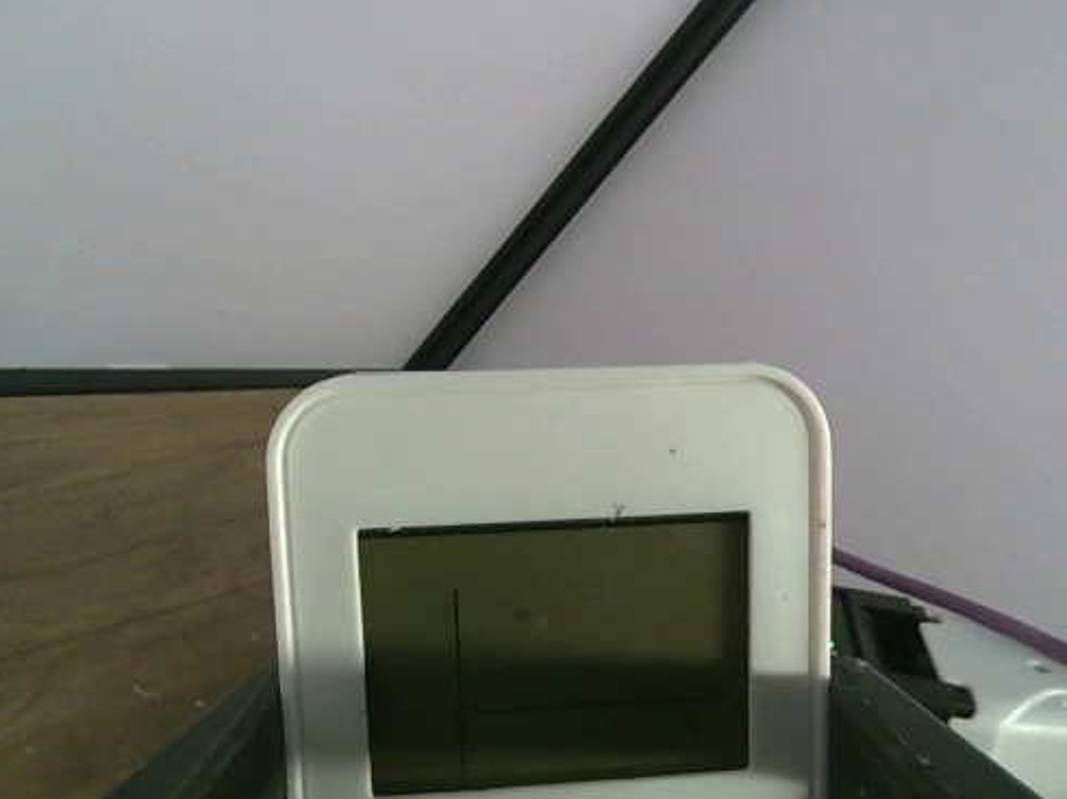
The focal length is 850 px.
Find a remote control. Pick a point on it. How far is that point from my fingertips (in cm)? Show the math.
Where the fingertips would meet: pixel (561, 714), depth: about 9.5 cm
Remote control: pixel (548, 463), depth: about 8.2 cm
Ahead = object depth - fingertip depth = 8.2 - 9.5 = -1.3 cm
Right of the fingertips: about -0.1 cm
Down from the fingertips: about -2.9 cm
Total distance = sqrt(ahead^2 + right^2 + down^2) = sqrt((-1.3)^2 + (-0.1)^2 + (-2.9)^2) = 3.2 cm
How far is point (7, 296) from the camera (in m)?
0.511
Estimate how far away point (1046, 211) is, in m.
0.660
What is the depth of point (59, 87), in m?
0.435
